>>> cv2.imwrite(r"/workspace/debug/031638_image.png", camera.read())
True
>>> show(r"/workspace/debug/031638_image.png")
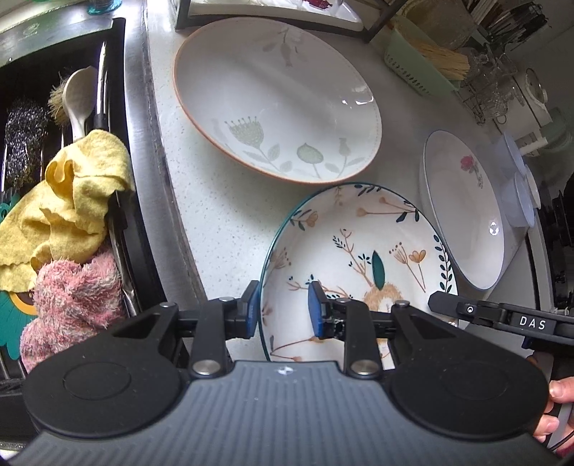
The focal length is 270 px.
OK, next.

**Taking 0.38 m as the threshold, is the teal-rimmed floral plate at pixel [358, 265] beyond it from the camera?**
No

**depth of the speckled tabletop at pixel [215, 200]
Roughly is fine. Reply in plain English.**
About 0.18 m.

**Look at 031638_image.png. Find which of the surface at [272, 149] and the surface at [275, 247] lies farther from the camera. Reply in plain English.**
Looks like the surface at [272, 149].

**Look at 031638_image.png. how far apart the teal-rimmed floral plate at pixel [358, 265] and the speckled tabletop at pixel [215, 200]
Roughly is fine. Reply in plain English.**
That's roughly 0.12 m.

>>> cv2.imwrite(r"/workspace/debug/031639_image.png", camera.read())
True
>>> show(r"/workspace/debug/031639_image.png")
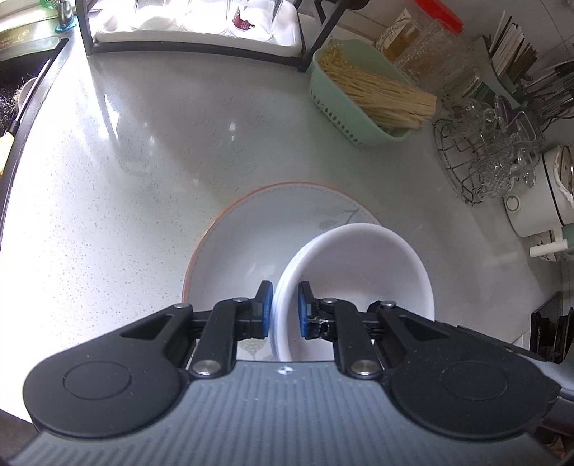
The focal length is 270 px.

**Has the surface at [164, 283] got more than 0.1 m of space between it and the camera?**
Yes

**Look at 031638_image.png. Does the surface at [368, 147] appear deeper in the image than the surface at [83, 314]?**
Yes

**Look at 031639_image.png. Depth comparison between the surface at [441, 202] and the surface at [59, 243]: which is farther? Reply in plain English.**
I think the surface at [441, 202].

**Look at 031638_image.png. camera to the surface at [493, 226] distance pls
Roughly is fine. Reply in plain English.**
Looks like 0.30 m.

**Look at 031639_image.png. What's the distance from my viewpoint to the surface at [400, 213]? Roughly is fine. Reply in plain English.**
I'd say 0.31 m.

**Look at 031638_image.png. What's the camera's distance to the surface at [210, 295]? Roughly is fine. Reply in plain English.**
About 0.16 m from the camera.

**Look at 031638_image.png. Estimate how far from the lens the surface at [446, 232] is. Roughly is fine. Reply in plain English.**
Depth: 0.27 m.

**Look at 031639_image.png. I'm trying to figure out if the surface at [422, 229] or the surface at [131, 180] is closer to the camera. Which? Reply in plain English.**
Closer: the surface at [131, 180]

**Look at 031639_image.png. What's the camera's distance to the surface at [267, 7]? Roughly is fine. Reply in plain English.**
Looks like 0.26 m.

